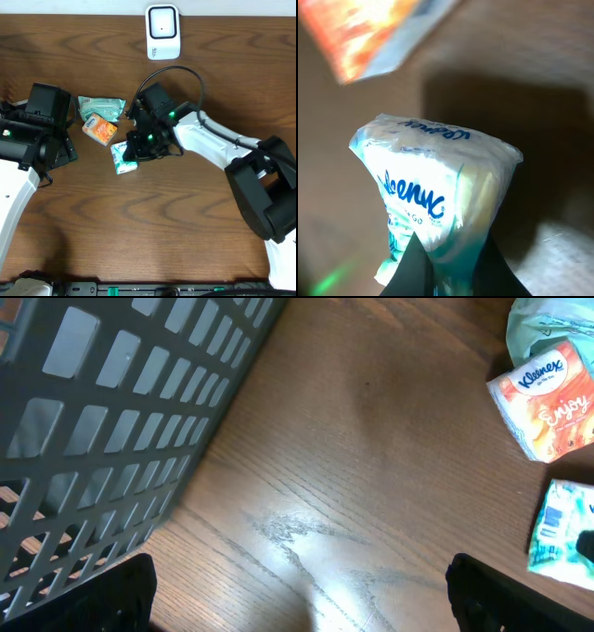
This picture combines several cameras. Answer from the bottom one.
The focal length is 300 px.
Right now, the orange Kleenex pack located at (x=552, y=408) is 22 cm from the gripper tips.
